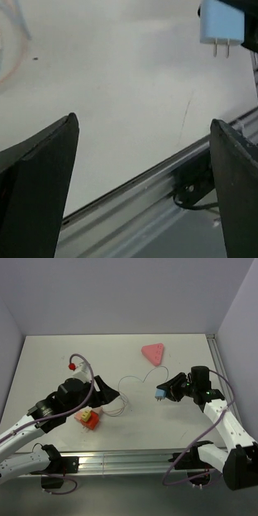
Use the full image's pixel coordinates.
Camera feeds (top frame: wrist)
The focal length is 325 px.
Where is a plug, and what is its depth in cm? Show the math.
Position in the image: (222, 22)
Edges: (200, 27), (244, 27)
Size in the image = 244 - 200 = 44 px
Physical size ≈ 4.5 cm
Distance = focal length · physical size / size in the image = 325 · 4.5 / 44 = 33.2 cm
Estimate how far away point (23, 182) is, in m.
0.090
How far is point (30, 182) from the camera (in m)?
0.095
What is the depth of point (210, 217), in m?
0.583
